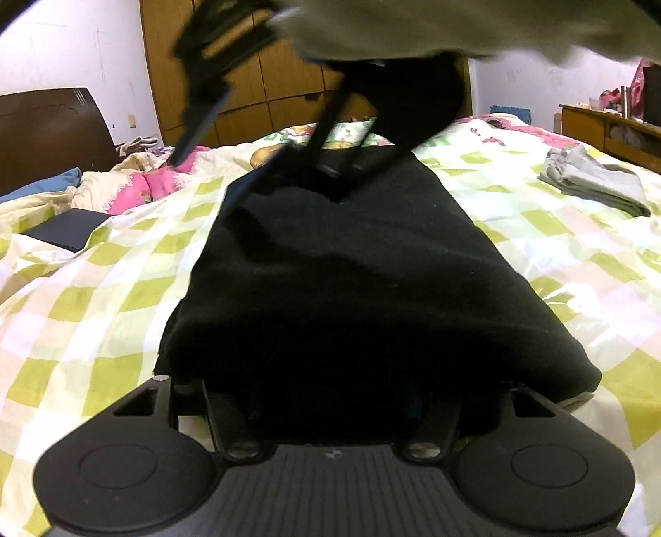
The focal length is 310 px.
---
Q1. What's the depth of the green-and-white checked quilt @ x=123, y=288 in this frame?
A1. 0.273 meters

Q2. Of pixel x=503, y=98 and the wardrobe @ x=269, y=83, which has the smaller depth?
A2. the wardrobe @ x=269, y=83

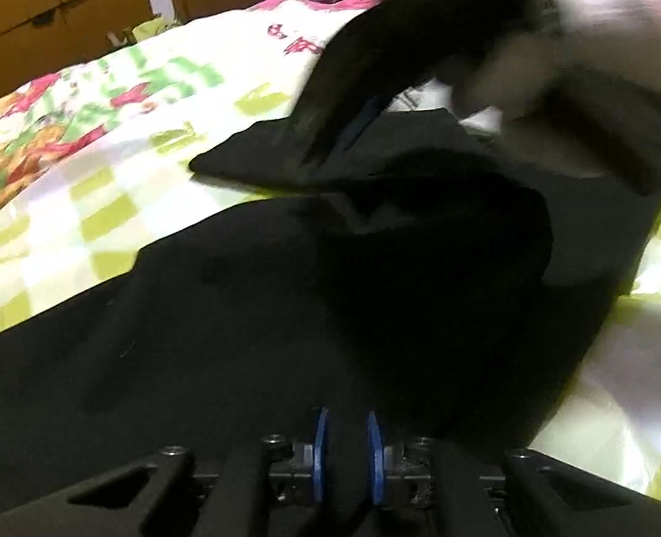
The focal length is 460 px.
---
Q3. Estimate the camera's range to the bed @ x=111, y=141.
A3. 0.487 meters

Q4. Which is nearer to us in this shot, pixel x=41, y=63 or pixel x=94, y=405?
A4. pixel x=94, y=405

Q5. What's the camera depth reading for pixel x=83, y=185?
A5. 0.454 meters

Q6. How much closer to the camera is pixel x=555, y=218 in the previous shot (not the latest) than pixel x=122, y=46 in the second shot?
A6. 1.421 meters

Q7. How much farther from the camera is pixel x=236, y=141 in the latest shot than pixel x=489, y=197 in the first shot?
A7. 0.057 meters

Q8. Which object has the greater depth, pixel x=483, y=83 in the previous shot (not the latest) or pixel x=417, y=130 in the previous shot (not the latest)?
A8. pixel x=483, y=83 in the previous shot (not the latest)

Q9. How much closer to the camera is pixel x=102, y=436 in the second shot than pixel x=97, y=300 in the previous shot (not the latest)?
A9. 0.074 meters

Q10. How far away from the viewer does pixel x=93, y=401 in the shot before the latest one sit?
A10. 0.164 meters

